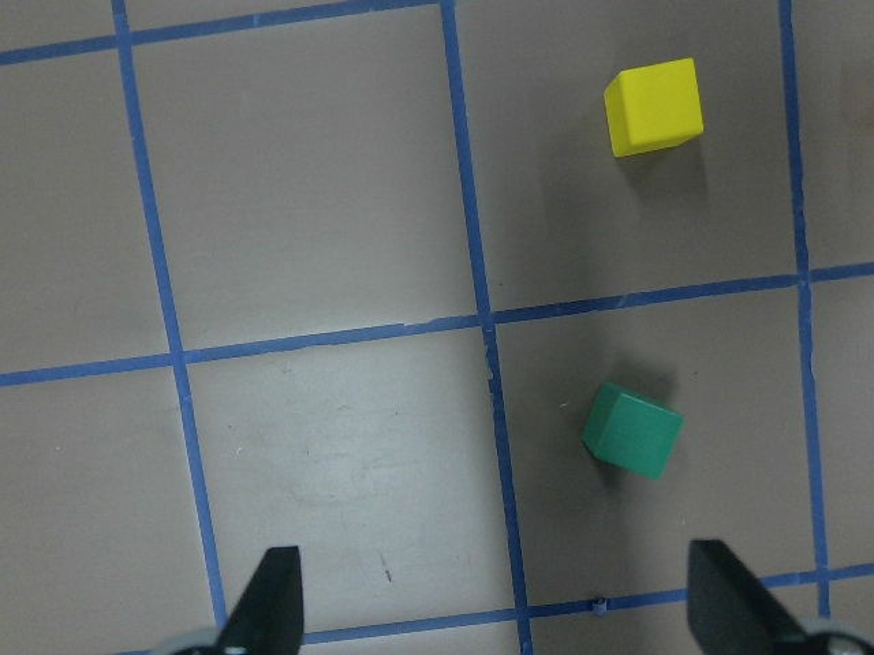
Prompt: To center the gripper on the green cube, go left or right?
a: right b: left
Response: a

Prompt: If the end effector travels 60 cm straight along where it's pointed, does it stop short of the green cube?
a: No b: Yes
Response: a

